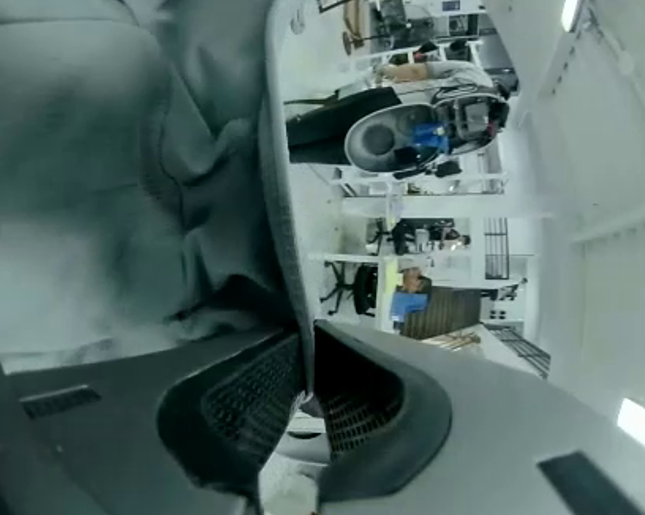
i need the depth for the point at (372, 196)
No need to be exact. ~3.1 m
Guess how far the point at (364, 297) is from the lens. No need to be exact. ~2.6 m
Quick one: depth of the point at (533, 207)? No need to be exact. ~2.2 m
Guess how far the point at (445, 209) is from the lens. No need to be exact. ~2.7 m
